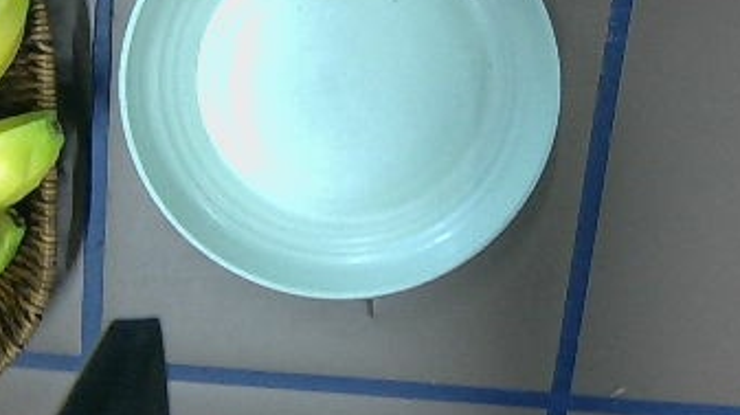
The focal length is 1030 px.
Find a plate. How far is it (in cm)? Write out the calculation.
Position in the image: (341, 95)
Edges: (119, 84), (558, 84)
Apparent span = 558 - 119 = 439 px
Physical span: about 19.6 cm
Distance from the camera = focal length * physical span / apparent span = 1030 * 19.6 / 439 = 46.0 cm
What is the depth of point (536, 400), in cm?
52.6
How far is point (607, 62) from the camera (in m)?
0.485
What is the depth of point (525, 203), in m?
0.472
